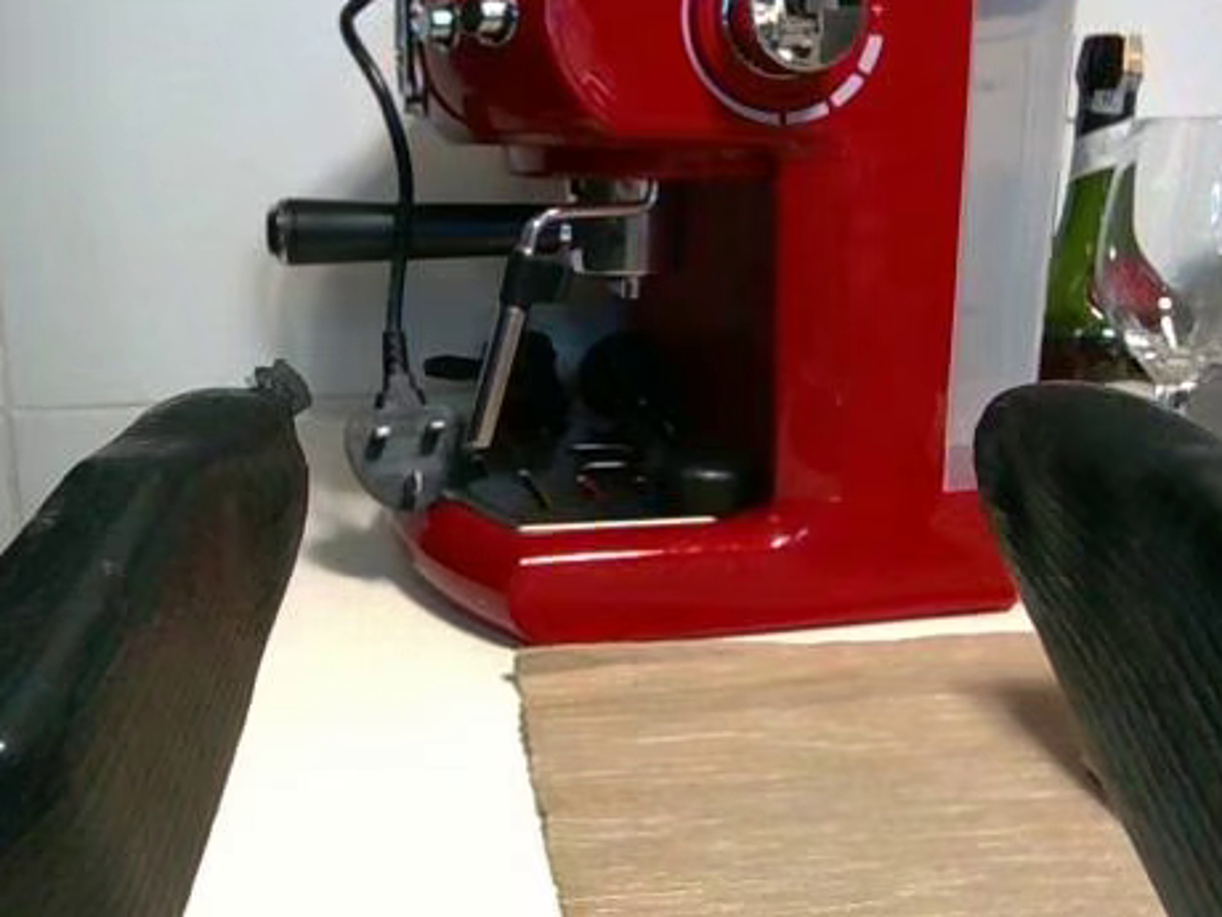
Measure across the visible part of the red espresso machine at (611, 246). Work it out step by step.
Physical size ≈ 29.2 cm
Edge pixels: (270, 212), (1041, 290)
Size in pixels = √((1041 − 270)² + (290 − 212)²) = 775 px
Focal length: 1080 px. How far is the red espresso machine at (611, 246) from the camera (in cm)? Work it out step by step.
Depth = focal length × physical size / size in pixels = 1080 × 29.2 / 775 = 40.7 cm
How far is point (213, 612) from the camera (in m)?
0.077
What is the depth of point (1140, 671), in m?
0.076
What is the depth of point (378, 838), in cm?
26.8
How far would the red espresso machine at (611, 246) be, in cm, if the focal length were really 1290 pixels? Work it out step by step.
Depth = focal length × physical size / size in pixels = 1290 × 29.2 / 775 = 48.6 cm
